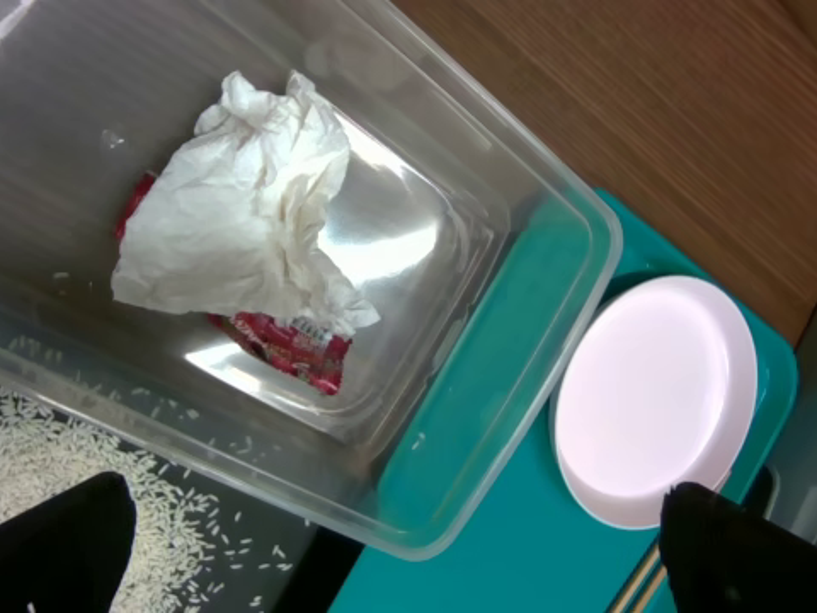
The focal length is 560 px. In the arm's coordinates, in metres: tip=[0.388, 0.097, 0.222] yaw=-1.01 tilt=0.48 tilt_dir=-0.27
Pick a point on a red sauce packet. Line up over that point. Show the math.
Red sauce packet: at (298, 348)
Spot straight below the gripper: (264, 327)
Error right in the image ≈ 0.017 m
Error up in the image ≈ -0.012 m
Image right, in the arm's axes = (cos(yaw), sin(yaw)) = (cos(-1.01), sin(-1.01)) = (0.532, -0.847)
Image up, in the arm's axes = (-sin(yaw), cos(yaw)) = (0.847, 0.532)
Move = error right × image right + error up × image up = 0.017 × (0.532, -0.847) + (-0.012) × (0.847, 0.532) = (-0.001, -0.021) m
Goal = tip + move = (0.388, 0.097) + (-0.001, -0.021) = (0.387, 0.076) m
Distance to move = √((-0.001)² + (-0.021)²) = 0.021 m
Lined up already (within 0.02 m)? 0.021 ≥ 0.02, so no
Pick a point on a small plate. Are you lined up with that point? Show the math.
Small plate: at (654, 401)
Spot straight below the gripper: (264, 327)
Error right in the image ≈ 0.291 m
Error up in the image ≈ -0.080 m
Image right, in the arm's axes = (cos(yaw), sin(yaw)) = (cos(-1.01), sin(-1.01)) = (0.532, -0.847)
Image up, in the arm's axes = (-sin(yaw), cos(yaw)) = (0.847, 0.532)
Move = error right × image right + error up × image up = 0.291 × (0.532, -0.847) + (-0.080) × (0.847, 0.532) = (0.087, -0.289) m
Goal = tip + move = (0.388, 0.097) + (0.087, -0.289) = (0.475, -0.192) m
Distance to move = √(0.087² + (-0.289)²) = 0.302 m
Lined up (within 0.02 m)? 0.302 ≥ 0.02, so no
